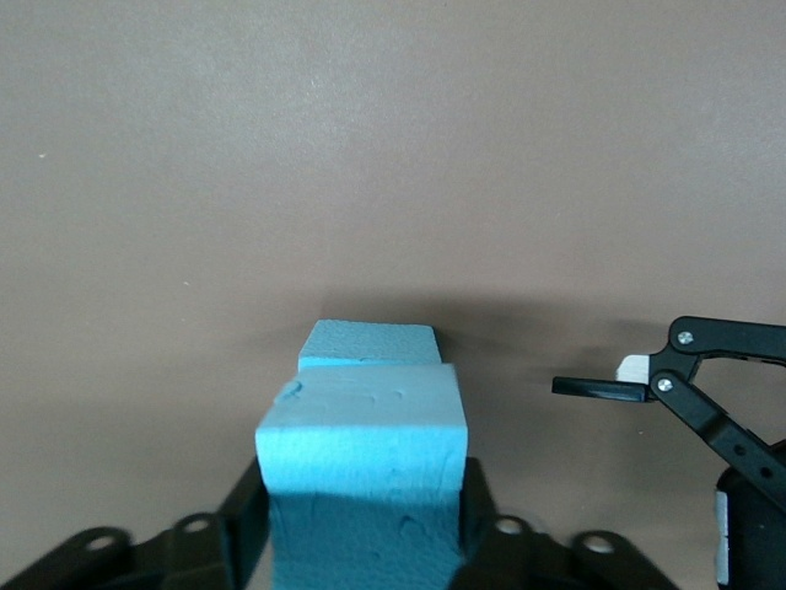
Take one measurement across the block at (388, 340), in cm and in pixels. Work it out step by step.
Actual span ≈ 6.2 cm
Endpoints: (303, 345), (435, 338)
Apparent span = √((435 - 303)² + (345 - 338)²) = 132 px
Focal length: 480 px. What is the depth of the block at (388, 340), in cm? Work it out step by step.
Distance = focal length × actual span / apparent span = 480 × 6.2 / 132 = 22.5 cm
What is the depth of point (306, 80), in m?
0.220
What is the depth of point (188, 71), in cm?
21.8
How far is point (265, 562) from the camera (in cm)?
27.8
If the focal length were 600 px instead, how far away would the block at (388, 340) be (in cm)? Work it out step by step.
Distance = focal length × actual span / apparent span = 600 × 6.2 / 132 = 28.2 cm
